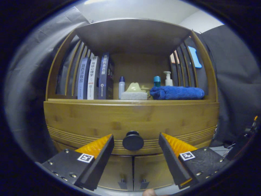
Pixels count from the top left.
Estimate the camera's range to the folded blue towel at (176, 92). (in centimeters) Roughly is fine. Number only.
24
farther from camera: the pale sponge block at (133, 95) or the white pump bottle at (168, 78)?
white pump bottle
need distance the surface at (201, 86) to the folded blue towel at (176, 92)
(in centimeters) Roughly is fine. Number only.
64
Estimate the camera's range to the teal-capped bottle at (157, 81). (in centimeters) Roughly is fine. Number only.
45
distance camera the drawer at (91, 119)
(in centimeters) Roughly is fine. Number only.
17
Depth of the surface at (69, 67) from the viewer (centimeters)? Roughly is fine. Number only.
29
